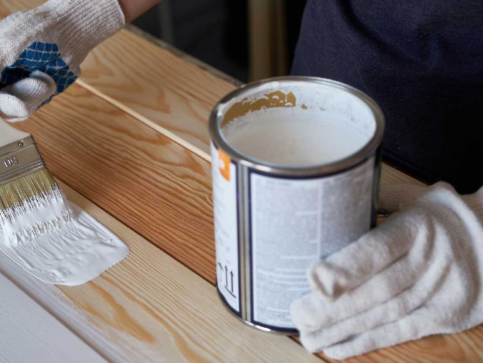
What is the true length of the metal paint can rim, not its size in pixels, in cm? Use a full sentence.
Measured along its longest side, the metal paint can rim is about 10.1 cm.
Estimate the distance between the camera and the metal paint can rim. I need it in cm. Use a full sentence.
The range from the camera to the metal paint can rim is 53.1 cm.
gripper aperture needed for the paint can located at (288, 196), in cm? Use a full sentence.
The paint can located at (288, 196) is approximately 10.2 cm in width.
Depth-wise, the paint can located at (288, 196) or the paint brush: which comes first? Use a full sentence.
Depth-wise, of the paint can located at (288, 196) and the paint brush, the nearer is the paint can.
